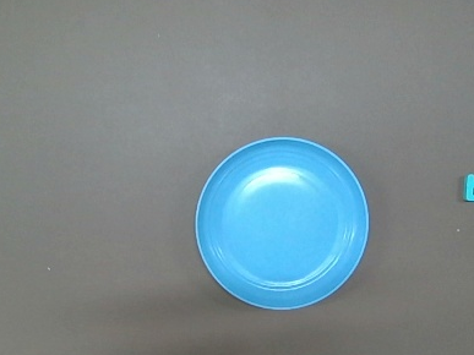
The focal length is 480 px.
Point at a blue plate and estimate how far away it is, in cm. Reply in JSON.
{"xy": [282, 212], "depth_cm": 55.5}
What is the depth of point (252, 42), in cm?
53.9
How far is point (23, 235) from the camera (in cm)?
56.4
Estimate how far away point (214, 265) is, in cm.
54.9
